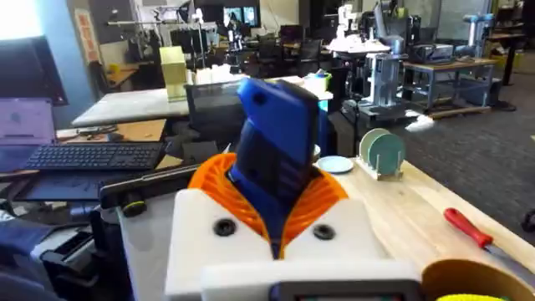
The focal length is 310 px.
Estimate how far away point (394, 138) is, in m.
0.86
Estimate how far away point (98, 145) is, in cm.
105.3
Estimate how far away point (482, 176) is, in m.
2.80
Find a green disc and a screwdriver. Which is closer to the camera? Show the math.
Green disc: pixel (387, 147), depth ~ 86.4 cm
Screwdriver: pixel (456, 217), depth ~ 64.2 cm
Compare the depths: 64.2 < 86.4
Answer: screwdriver
